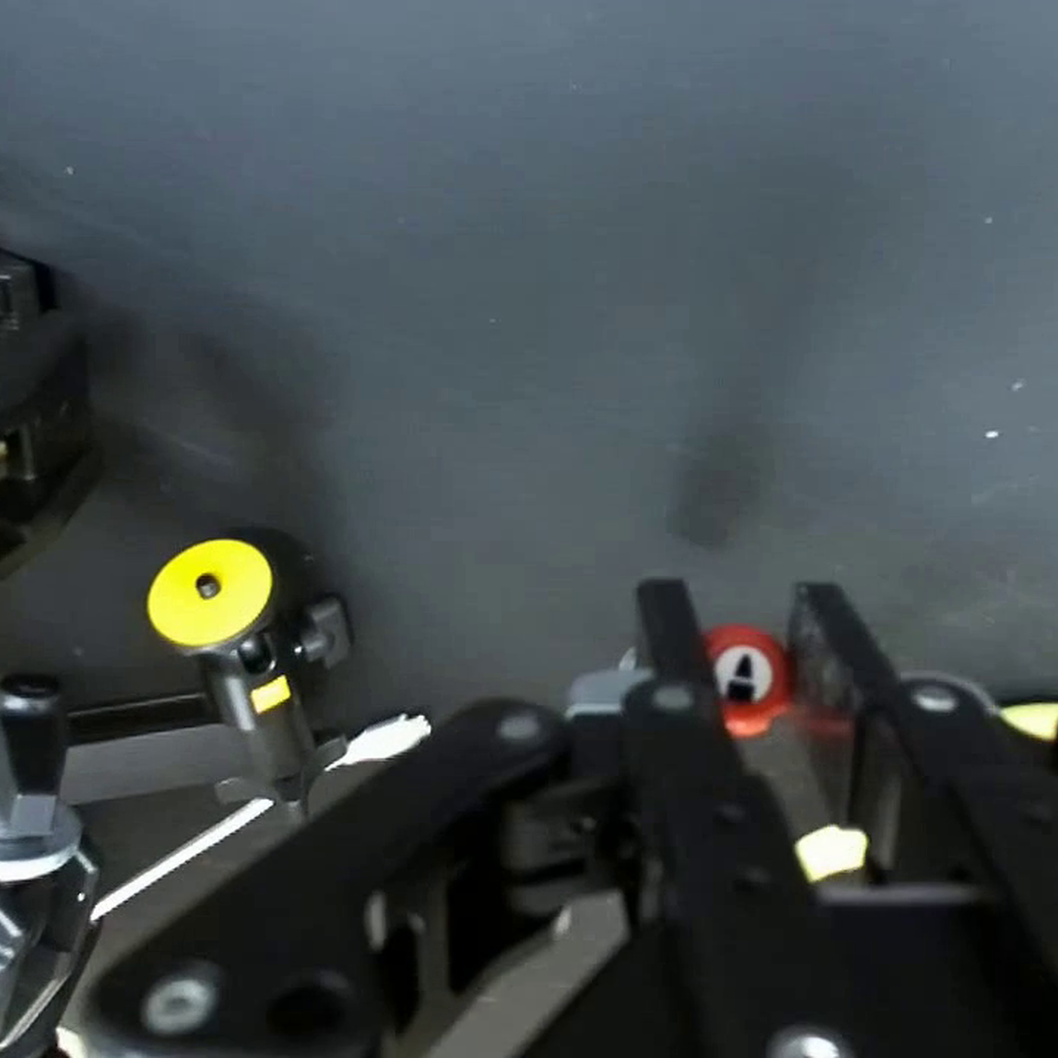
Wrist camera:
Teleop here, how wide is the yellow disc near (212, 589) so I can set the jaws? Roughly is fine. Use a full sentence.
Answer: To grasp the yellow disc near (212, 589), the gripper must open about 3 cm.
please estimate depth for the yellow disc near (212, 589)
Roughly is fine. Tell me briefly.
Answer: The depth at the yellow disc near (212, 589) is 29 cm.
